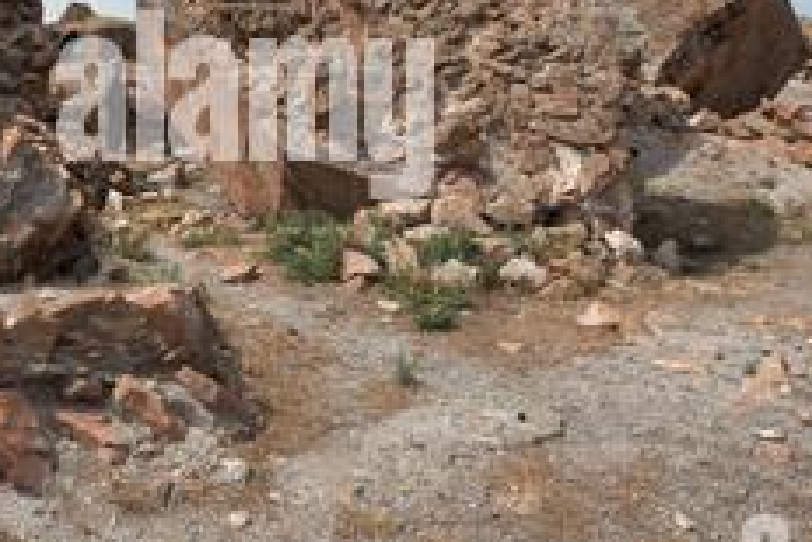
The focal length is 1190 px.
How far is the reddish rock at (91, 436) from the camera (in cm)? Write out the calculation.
Edge pixels: (55, 410), (127, 458)
Real size ≈ 40.0 cm
Size in pixels = sqrt((127 - 55)^2 + (458 - 410)^2) = 87 px
Depth = focal length * real size / size in pixels = 1190 * 40.0 / 87 = 547.1 cm
